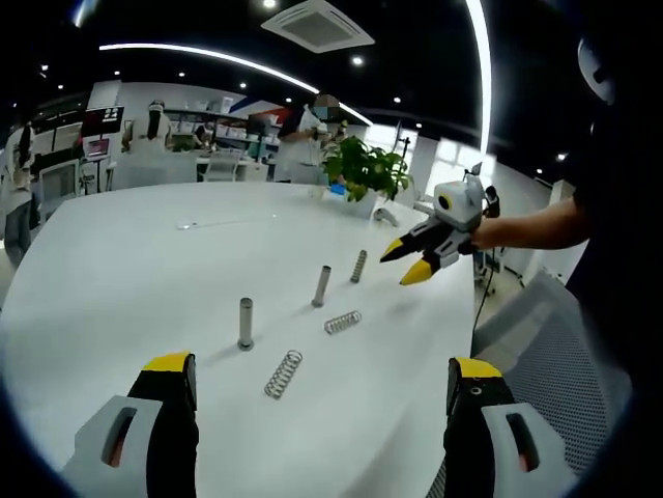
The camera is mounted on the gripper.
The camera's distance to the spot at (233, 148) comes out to 14 feet.
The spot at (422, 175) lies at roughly 15 feet from the camera.
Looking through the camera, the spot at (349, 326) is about 1 foot away.
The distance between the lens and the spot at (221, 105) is 12 feet.
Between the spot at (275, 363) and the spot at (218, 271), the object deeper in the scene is the spot at (218, 271).
